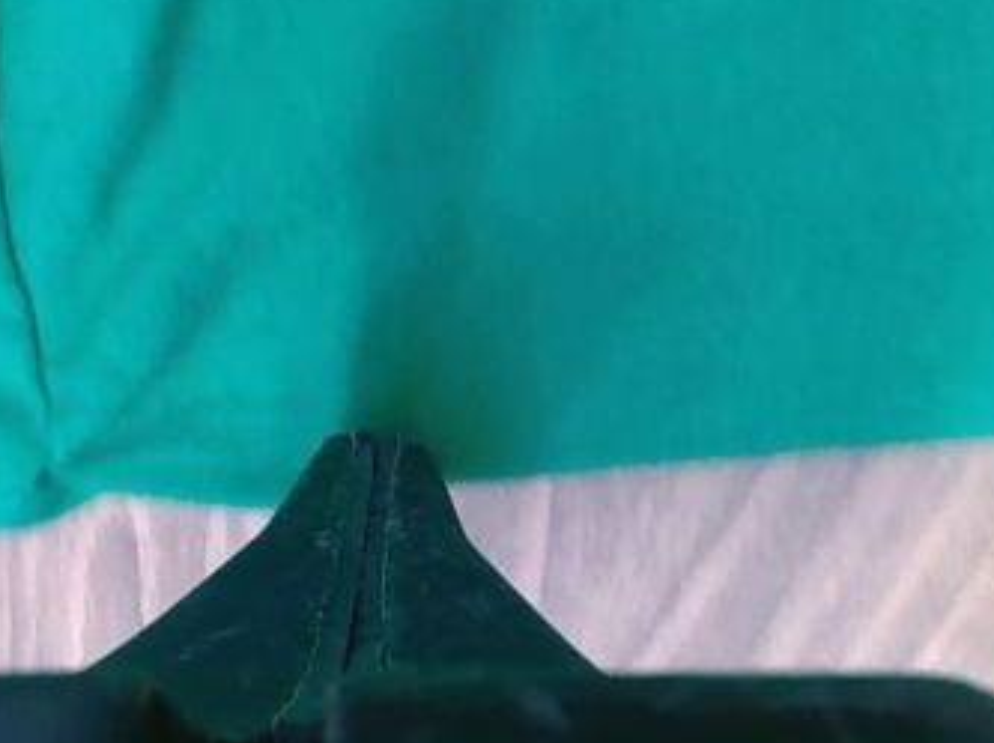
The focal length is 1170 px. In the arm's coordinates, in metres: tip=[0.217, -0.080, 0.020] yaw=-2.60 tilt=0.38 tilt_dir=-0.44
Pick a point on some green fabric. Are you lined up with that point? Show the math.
Green fabric: pixel (150, 43)
Spot straight below the gripper: (387, 439)
Offset right in the image ≈ -0.025 m
Offset up in the image ≈ 0.052 m
Image right, in the arm's axes = (cos(yaw), sin(yaw)) = (cos(-2.60), sin(-2.60)) = (-0.857, -0.516)
Image up, in the arm's axes = (-sin(yaw), cos(yaw)) = (0.516, -0.857)
Move = offset right * image right + offset up * image up = -0.025 * (-0.857, -0.516) + 0.052 * (0.516, -0.857) = (0.048, -0.032) m
New position = tip + move = (0.217, -0.080) + (0.048, -0.032) = (0.265, -0.112) m
Length of the move = sqrt(0.048^2 + (-0.032)^2) = 0.058 m
Lined up (within 0.02 m)? 0.058 >= 0.02, so no
